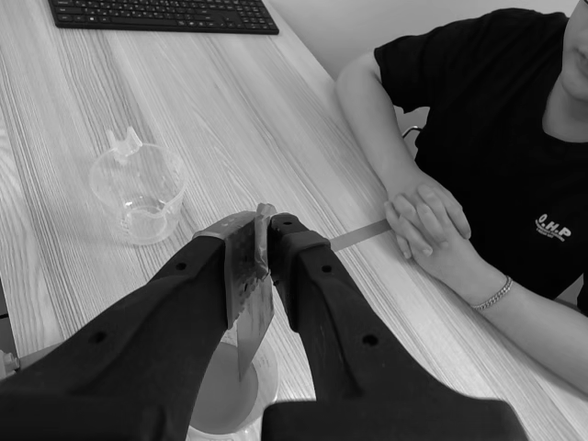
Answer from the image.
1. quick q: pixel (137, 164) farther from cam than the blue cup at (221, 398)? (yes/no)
yes
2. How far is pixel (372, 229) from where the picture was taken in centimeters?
About 54.0 centimetres from the camera.
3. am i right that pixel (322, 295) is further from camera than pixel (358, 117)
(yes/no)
no
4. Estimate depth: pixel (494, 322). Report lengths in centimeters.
Pixel (494, 322) sits about 49.2 centimetres away.
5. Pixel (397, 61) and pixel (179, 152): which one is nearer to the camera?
It looks like pixel (179, 152) is nearer.
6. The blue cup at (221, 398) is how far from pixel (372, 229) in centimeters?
I get 31.2 centimetres.
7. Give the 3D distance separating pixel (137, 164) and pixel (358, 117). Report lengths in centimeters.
approx 38.3 centimetres
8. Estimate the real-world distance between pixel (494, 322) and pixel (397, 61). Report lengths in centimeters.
That's roughly 44.3 centimetres.
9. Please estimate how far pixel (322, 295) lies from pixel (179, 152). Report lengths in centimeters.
Somewhere around 47.5 centimetres.
